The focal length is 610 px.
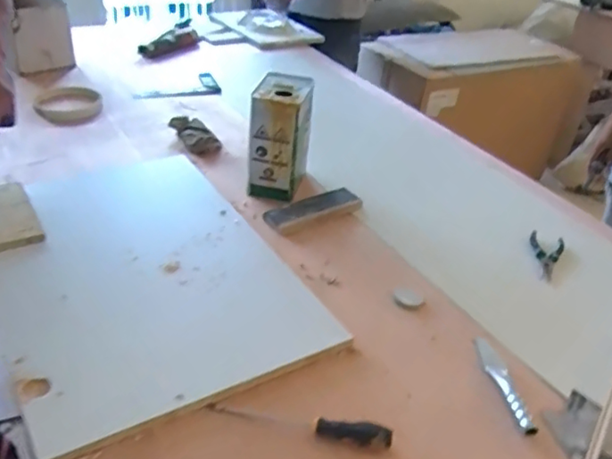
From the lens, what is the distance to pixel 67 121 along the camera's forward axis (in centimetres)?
155.1

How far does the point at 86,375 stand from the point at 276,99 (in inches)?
24.25

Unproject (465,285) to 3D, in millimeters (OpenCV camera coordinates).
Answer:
(366, 128, 1412)

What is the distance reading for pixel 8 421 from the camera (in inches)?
65.35

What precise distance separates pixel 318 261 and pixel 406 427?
400mm

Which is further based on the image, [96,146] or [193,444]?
[96,146]

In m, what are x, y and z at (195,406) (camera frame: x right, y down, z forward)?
(-0.151, 0.243, 0.843)

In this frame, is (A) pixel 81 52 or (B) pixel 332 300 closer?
(B) pixel 332 300

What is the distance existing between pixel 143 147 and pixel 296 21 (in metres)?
1.06

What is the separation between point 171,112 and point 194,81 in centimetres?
51.3

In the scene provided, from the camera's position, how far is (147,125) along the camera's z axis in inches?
61.25

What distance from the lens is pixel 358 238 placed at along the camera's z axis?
3.993 ft

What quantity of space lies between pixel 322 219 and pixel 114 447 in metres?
0.64

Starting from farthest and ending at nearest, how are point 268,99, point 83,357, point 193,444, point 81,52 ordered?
point 81,52 > point 268,99 > point 83,357 > point 193,444

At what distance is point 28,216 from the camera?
111.8cm

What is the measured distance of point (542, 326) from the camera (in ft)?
4.41

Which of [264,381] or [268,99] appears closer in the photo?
[264,381]

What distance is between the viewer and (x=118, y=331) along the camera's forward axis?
3.453 feet

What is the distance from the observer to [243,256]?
1143mm

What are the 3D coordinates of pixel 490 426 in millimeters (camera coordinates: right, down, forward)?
(257, 275, 858)

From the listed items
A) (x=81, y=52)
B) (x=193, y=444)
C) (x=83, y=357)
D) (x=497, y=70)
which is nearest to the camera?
(x=193, y=444)

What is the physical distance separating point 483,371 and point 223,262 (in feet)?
1.59

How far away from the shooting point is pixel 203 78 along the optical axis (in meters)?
1.82
